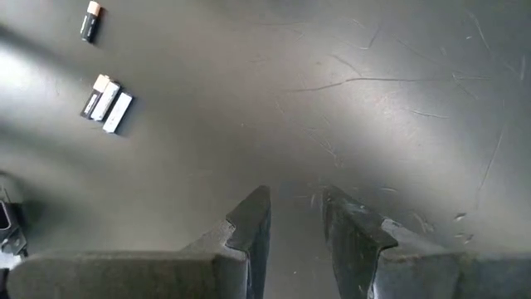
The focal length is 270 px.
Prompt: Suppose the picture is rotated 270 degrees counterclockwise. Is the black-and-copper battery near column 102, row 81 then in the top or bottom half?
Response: top

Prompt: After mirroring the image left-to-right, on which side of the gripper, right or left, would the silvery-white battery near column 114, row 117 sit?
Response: right

